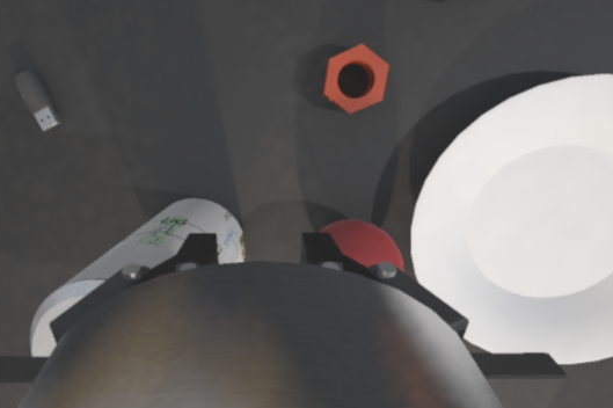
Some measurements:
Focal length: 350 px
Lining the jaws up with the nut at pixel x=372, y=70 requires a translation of 63 mm to the right and 47 mm up.
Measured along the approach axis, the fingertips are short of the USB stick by 134 mm.
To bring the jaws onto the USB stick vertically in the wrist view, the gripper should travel 26 mm up.
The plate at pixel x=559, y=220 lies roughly 202 mm from the fingertips.
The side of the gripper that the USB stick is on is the left.
